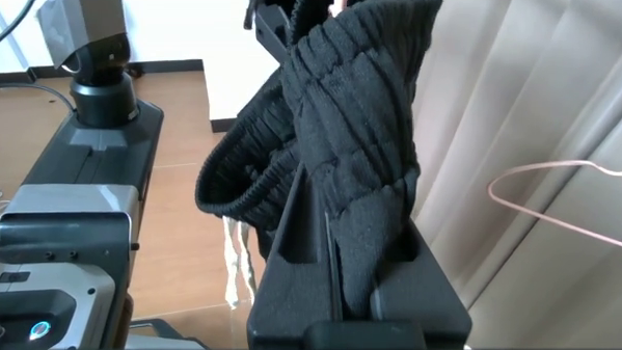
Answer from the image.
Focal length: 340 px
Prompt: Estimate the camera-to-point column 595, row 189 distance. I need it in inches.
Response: about 26.9 inches

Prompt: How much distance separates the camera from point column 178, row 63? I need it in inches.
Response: about 87.9 inches

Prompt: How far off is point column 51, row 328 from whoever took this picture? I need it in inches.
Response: about 13.8 inches

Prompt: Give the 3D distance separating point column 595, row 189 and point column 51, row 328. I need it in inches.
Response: about 37.3 inches

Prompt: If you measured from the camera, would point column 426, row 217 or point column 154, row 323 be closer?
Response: point column 154, row 323

